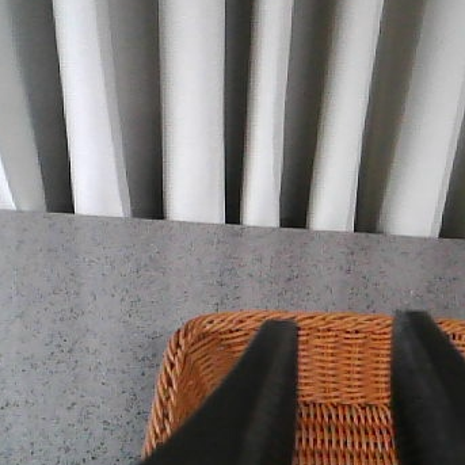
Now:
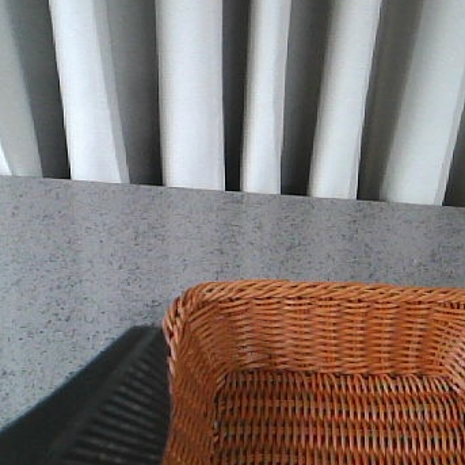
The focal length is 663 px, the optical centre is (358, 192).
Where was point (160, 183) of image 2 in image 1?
[161, 217]
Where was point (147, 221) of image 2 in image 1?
[148, 254]
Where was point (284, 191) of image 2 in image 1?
[283, 224]
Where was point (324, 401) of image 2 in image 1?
[322, 431]
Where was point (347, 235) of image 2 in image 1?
[345, 267]
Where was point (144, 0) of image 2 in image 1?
[148, 40]
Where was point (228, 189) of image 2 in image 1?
[228, 222]
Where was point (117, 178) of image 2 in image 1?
[119, 212]
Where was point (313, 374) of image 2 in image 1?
[312, 404]
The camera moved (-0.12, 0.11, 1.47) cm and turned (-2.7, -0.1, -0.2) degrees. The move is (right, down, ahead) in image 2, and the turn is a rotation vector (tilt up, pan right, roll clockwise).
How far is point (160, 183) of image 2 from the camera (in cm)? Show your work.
Same point in image 1: (161, 217)
Lens distortion: small
Corrected for the turn = (161, 217) rotated by (2.7, 0.1, 0.2) degrees = (162, 185)
Parallax in x = 162 - 160 = 2 px, too small to triangulate
Depth by eye ≈ 70.5 cm
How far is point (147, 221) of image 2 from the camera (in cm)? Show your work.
Same point in image 1: (148, 254)
Lens distortion: small
Corrected for the turn = (148, 254) rotated by (2.7, 0.1, 0.2) degrees = (150, 222)
Parallax in x = 150 - 147 = 3 px, too small to triangulate
Depth by eye ≈ 62.5 cm
